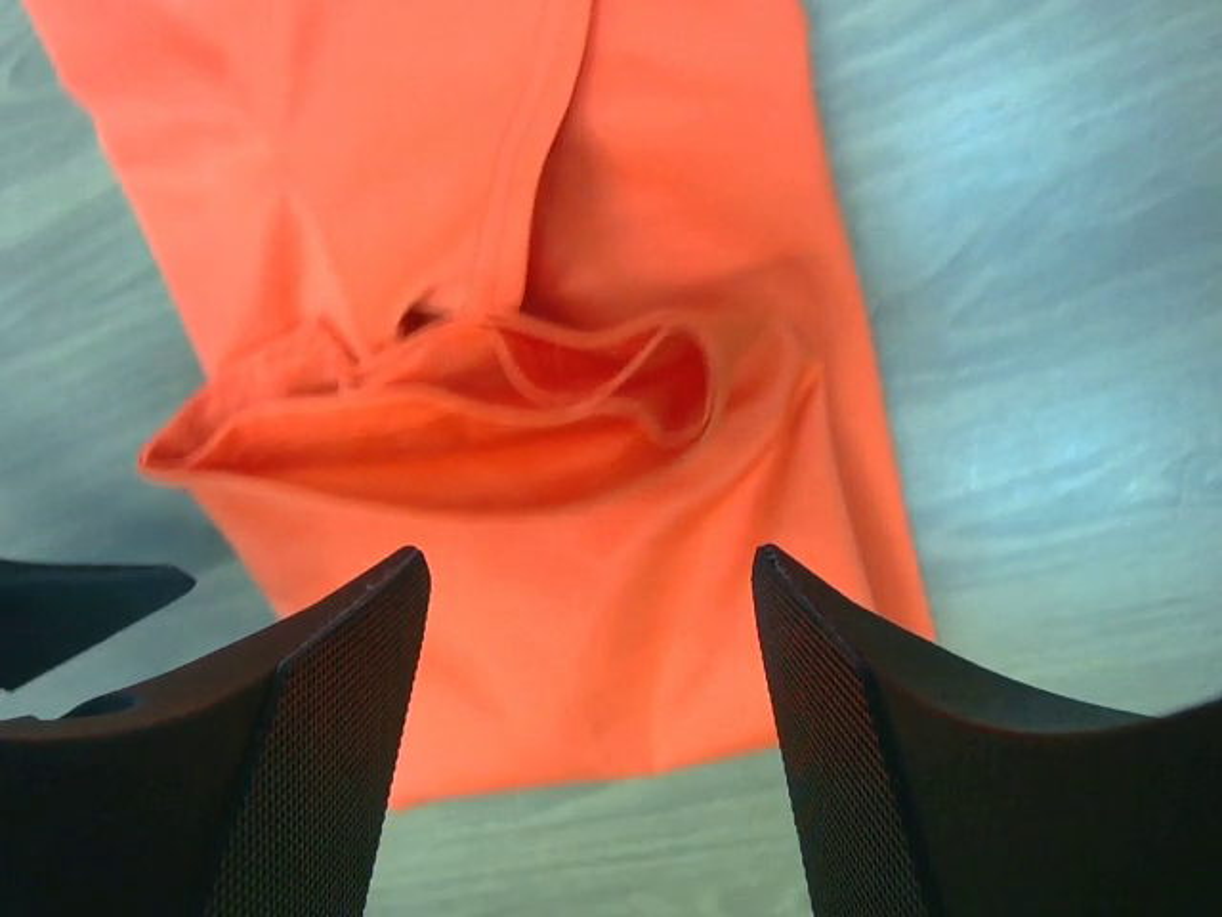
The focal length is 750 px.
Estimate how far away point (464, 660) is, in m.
0.269
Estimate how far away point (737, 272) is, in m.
0.215
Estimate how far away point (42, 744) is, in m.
0.052
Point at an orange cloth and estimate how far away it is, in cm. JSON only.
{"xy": [625, 392], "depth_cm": 21.9}
